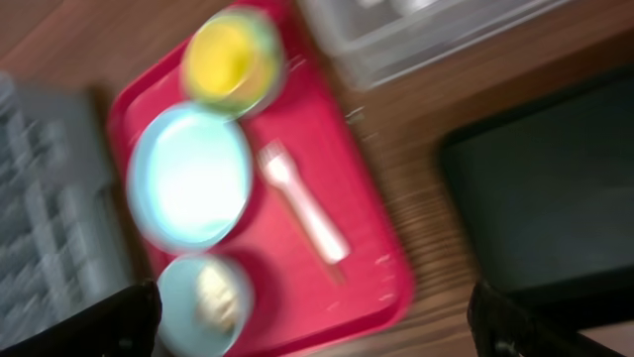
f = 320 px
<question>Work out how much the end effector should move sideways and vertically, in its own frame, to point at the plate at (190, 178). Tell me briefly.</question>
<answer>It's 6.5 in to the left and 4.1 in down.</answer>
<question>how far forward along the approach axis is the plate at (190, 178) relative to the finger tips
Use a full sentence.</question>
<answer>The along-axis distance from the fingertips to the plate at (190, 178) works out to 12.2 in.</answer>
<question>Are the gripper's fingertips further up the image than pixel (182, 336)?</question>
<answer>Yes.</answer>
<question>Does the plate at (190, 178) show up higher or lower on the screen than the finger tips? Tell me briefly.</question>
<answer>In the picture, the plate at (190, 178) appears higher than the finger tips.</answer>
